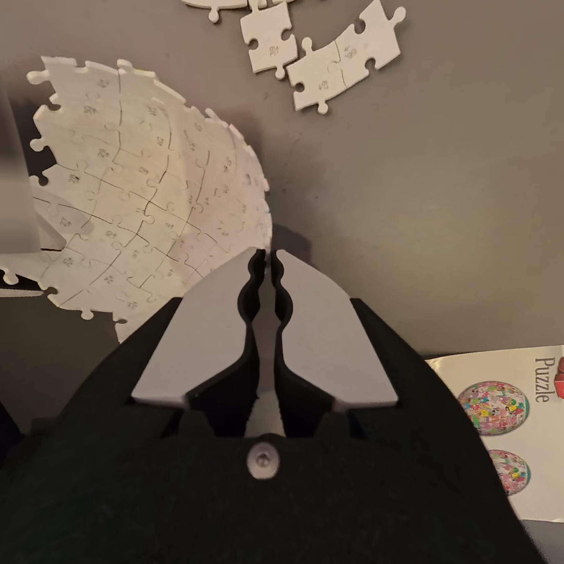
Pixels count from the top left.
Query: Checking: how far is point (x=258, y=465) from point (x=369, y=359) in centimetres?
Result: Straight line: 3.9 cm.
Query: Point (x=258, y=465) is how far from the camera in centimetres?
Result: Somewhere near 5.2 cm.
Query: depth from camera for point (x=401, y=21)
Use centimetres.
Result: Approximately 14.0 cm.
Query: Is point (x=399, y=73) farther from the camera than point (x=369, y=359), or is it the other way around?
Result: It would be point (x=399, y=73).
Query: what is distance of point (x=216, y=193) to the camera
Use centimetres.
Result: Around 16.0 cm.
